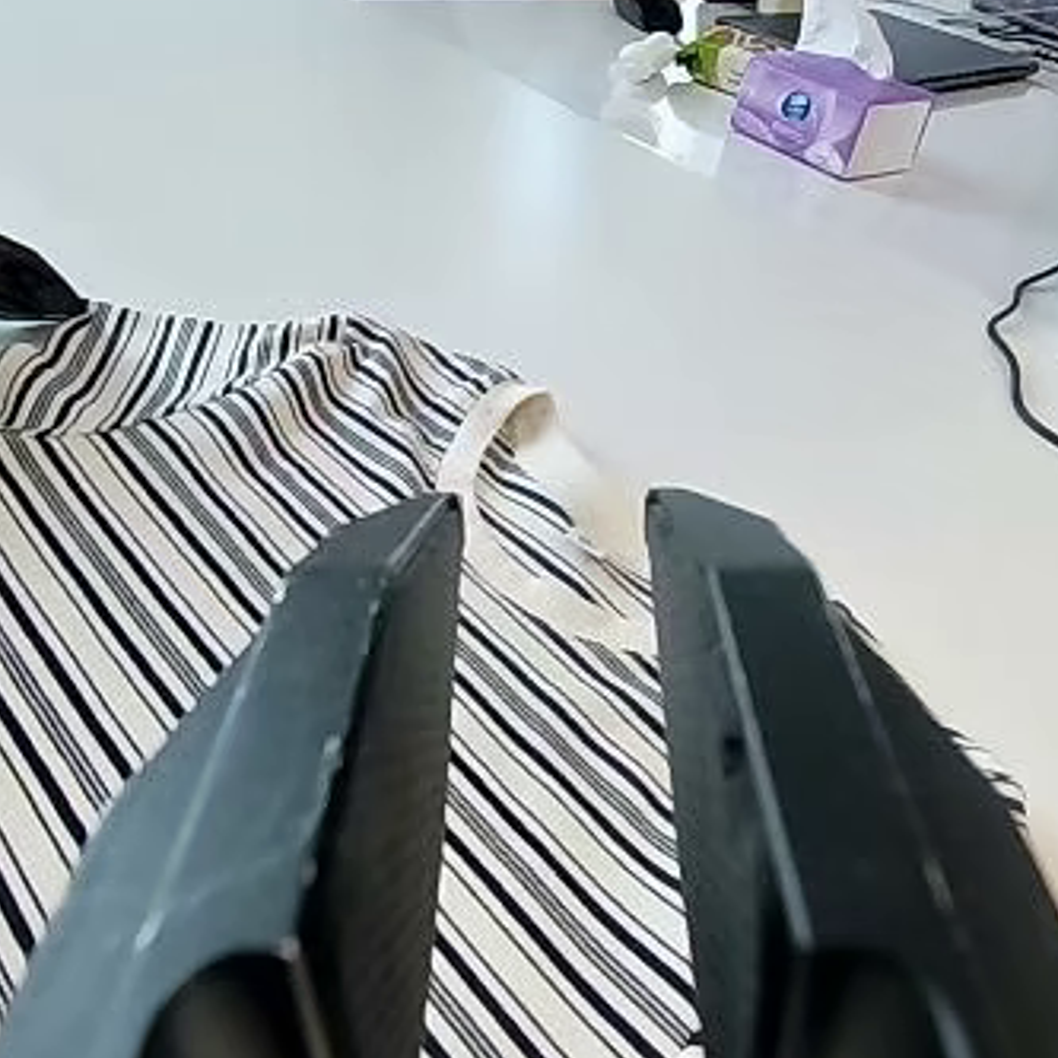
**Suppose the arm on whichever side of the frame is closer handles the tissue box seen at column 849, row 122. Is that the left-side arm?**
no

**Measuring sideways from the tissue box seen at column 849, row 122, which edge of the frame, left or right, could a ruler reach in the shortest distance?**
right

